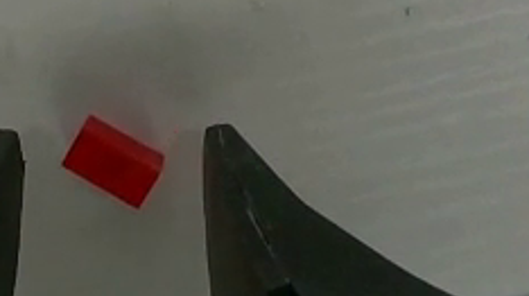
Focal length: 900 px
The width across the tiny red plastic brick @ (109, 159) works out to 1.0 cm.
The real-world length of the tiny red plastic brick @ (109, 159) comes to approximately 1.6 cm.
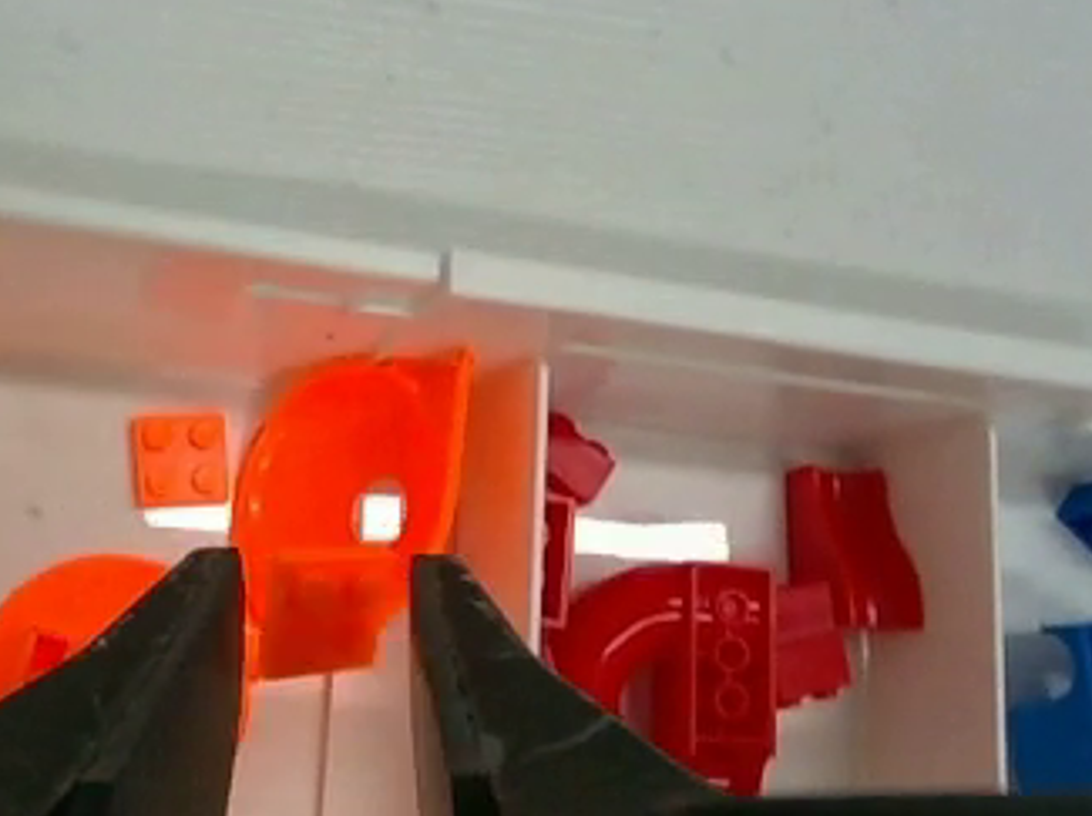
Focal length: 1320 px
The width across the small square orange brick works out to 1.6 cm.
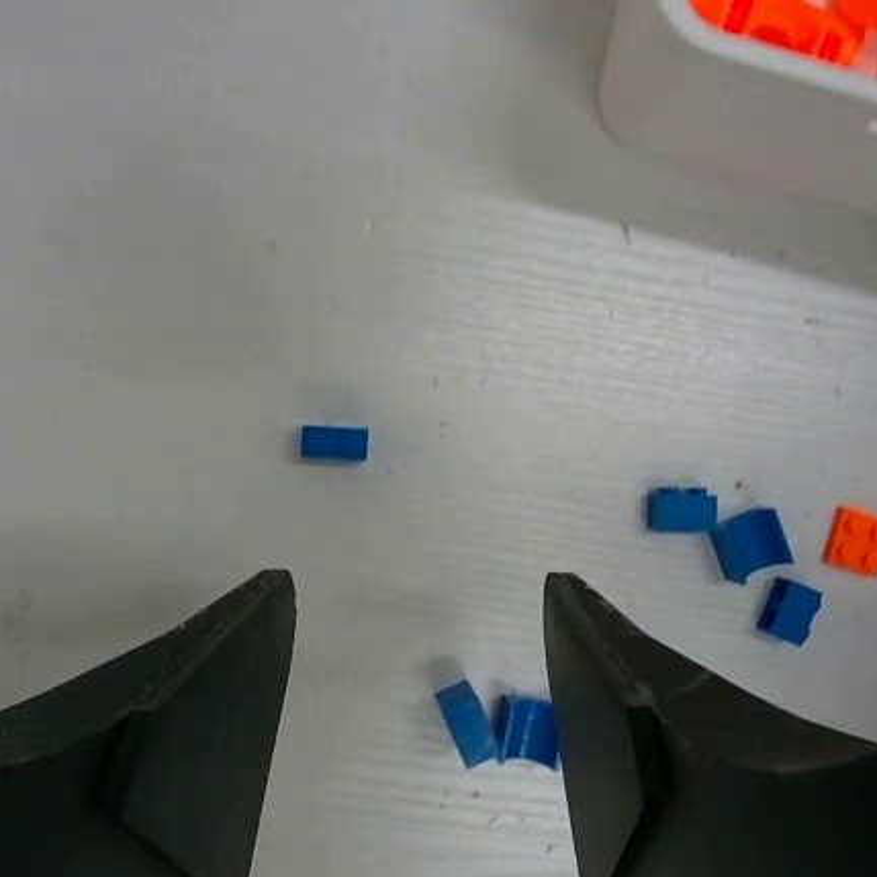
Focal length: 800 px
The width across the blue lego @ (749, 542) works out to 1.8 cm.
